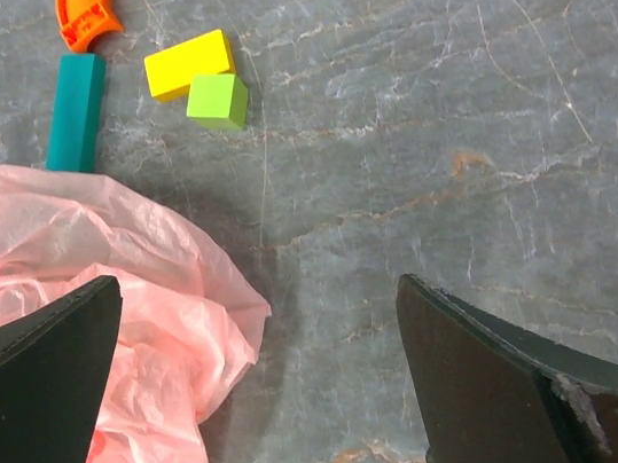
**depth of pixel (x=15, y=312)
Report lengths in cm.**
17.5 centimeters

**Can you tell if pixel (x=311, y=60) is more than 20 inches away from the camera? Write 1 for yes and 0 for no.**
0

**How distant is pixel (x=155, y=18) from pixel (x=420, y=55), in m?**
0.161 meters

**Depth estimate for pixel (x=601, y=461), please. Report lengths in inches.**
2.5 inches

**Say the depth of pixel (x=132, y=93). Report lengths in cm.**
29.6 centimeters

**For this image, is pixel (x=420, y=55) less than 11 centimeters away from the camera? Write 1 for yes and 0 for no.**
0

